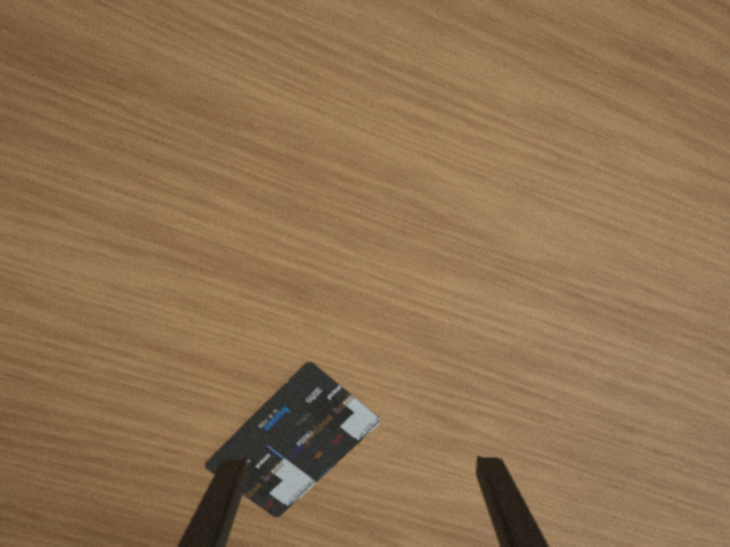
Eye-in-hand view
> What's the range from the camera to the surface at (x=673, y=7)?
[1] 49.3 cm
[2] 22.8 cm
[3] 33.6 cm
2
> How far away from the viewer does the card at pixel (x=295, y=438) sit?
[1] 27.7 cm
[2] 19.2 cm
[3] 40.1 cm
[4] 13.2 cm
1
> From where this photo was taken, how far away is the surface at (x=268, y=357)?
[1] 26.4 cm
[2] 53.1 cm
1
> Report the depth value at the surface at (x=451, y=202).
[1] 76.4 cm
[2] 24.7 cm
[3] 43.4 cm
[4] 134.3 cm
2
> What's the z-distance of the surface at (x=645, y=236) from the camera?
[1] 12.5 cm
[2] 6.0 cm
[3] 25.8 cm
3
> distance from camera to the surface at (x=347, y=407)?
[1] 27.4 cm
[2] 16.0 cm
1
